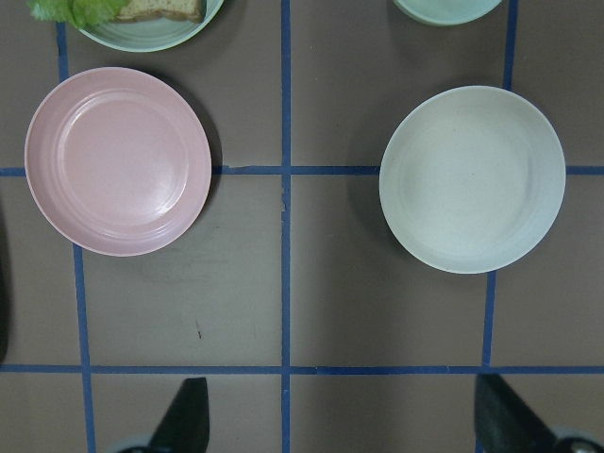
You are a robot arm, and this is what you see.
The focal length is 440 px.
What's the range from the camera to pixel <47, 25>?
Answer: It's roughly 0.470m from the lens.
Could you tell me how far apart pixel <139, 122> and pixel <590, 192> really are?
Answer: That's roughly 0.514m.
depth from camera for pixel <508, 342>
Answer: Roughly 0.525m.
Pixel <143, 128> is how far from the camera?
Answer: Approximately 0.484m.
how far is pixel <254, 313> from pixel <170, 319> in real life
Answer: ~0.100m
